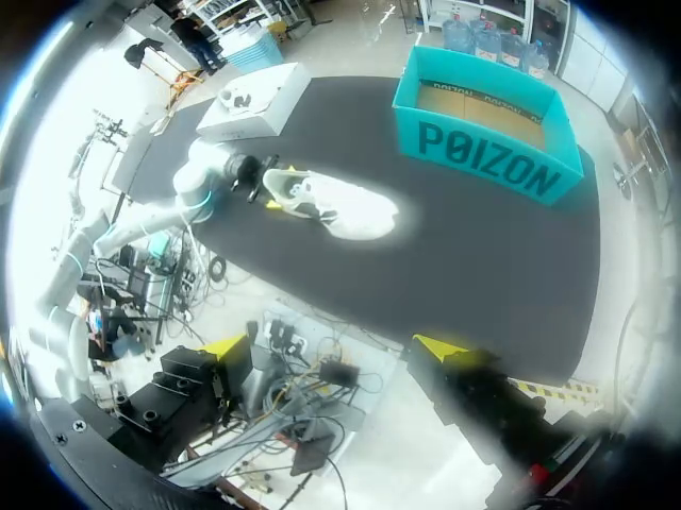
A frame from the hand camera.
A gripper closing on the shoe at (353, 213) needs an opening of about 0.097 metres.
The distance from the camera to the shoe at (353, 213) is 0.421 metres.
